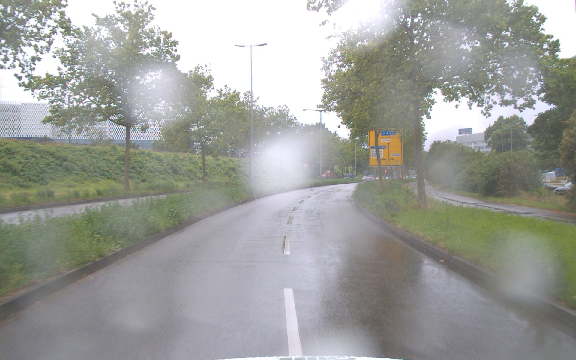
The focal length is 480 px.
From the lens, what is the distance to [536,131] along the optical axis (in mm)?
31760

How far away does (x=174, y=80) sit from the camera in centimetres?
3653

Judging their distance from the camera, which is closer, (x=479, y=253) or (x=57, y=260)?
(x=57, y=260)

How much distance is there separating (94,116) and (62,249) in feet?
89.8

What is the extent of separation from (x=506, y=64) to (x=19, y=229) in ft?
54.8

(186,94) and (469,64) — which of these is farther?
(186,94)

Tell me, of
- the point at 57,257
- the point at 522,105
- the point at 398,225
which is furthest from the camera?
the point at 522,105

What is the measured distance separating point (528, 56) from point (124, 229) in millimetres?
12823

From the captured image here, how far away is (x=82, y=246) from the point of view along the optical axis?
7.90 m

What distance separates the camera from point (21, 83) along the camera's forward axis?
17883 mm

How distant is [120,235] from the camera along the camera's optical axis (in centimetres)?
925

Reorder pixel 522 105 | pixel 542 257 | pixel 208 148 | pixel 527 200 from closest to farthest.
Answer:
pixel 542 257 < pixel 522 105 < pixel 527 200 < pixel 208 148

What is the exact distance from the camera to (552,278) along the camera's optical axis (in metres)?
6.01

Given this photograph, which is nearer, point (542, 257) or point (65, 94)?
point (542, 257)

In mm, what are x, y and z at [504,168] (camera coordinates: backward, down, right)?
(-29239, -491, 12756)

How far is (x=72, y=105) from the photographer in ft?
110

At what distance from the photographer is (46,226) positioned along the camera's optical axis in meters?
8.01

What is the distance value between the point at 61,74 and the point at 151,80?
5.90 metres

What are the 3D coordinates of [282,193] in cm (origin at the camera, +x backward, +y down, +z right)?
(-3771, 121, -82)

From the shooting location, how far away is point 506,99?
18.3m

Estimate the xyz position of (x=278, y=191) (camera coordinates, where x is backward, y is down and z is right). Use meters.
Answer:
(-38.76, 1.13, -1.12)

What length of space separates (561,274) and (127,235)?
7.61m

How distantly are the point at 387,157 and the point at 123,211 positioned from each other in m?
33.2
